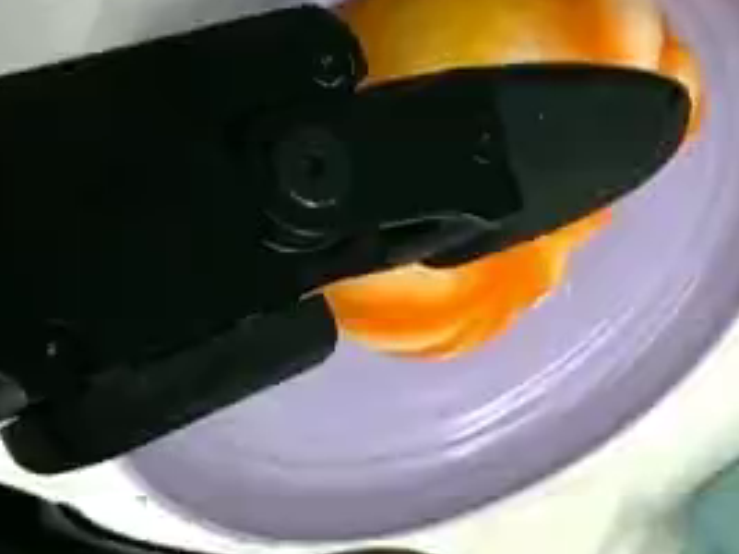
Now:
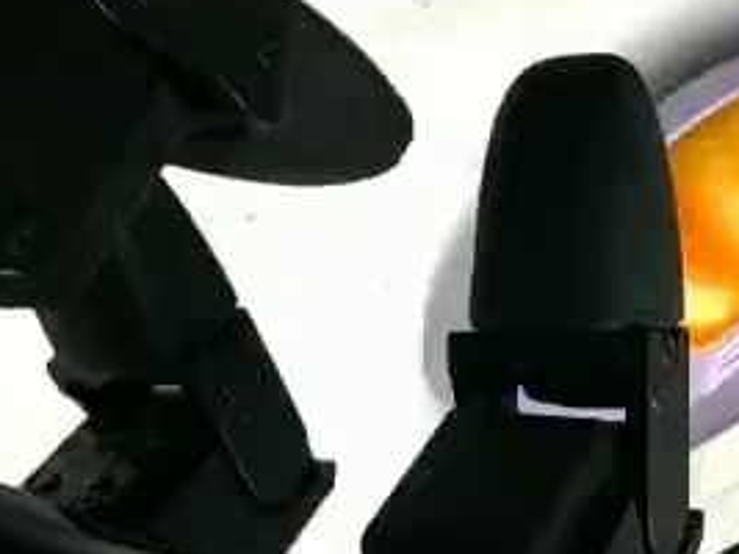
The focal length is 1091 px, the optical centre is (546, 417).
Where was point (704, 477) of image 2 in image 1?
out of view
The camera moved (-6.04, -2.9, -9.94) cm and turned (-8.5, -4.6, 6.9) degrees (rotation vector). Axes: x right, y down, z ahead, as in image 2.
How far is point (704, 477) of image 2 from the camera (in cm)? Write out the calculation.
Same point in image 1: out of view, so can't triangulate
Estimated depth ≈ 55.1 cm
